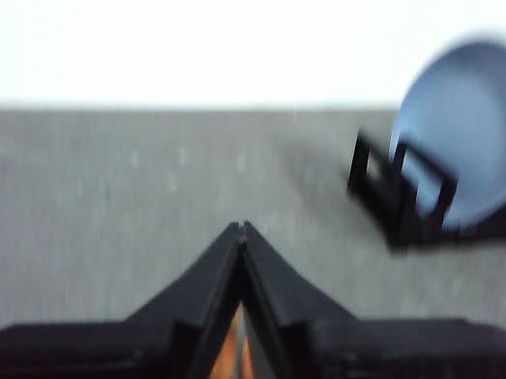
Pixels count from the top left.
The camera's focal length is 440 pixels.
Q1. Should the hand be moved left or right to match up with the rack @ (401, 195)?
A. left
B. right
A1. B.

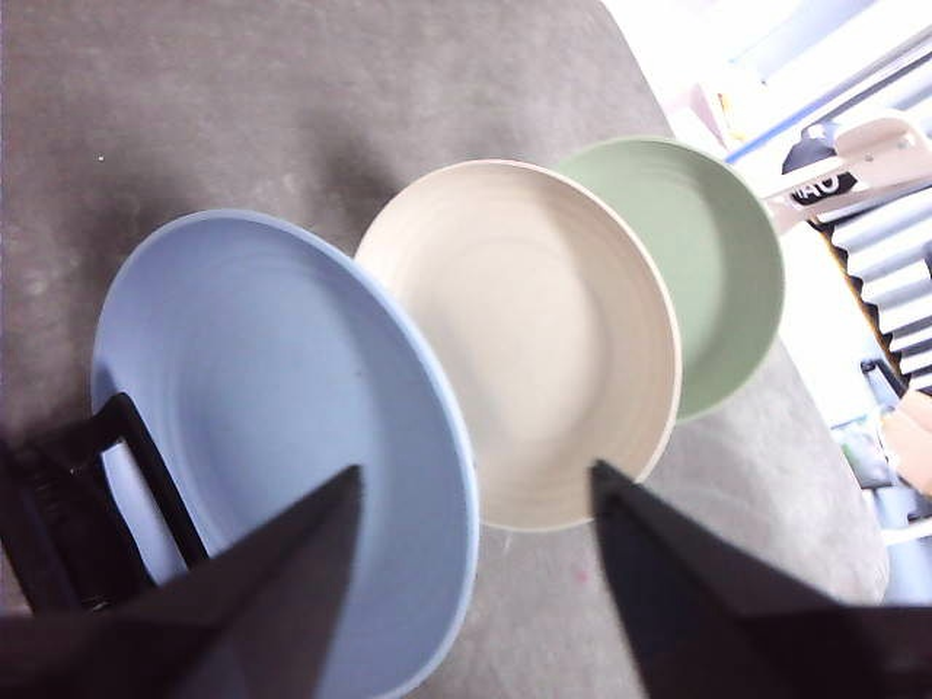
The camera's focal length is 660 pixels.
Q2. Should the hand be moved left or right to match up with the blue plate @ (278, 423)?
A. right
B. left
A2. B.

